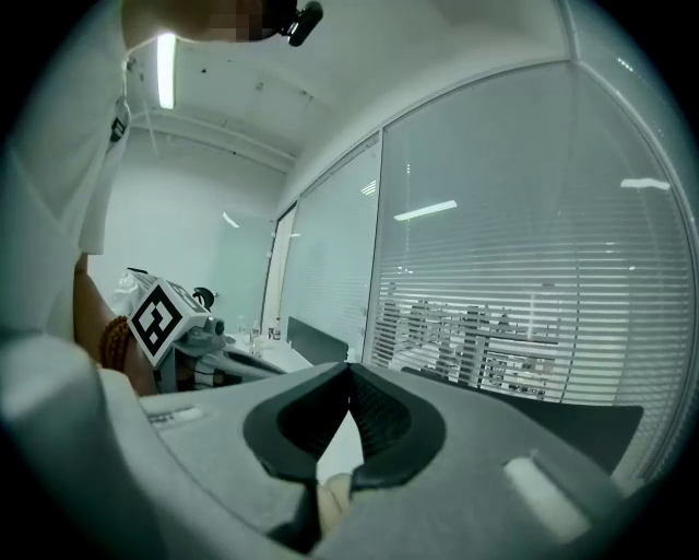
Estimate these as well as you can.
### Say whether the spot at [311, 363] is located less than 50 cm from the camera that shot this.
No

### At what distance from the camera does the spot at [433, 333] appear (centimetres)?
Estimated at 52.6 cm.

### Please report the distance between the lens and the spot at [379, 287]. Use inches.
29.2 in, roughly.

